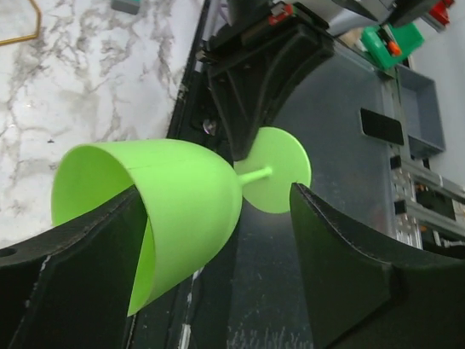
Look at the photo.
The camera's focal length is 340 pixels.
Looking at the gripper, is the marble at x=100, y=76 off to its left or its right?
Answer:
left
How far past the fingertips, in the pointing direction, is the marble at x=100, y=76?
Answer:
12.1 in
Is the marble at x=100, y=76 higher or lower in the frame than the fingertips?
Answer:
higher
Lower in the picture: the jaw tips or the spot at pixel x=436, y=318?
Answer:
the spot at pixel x=436, y=318
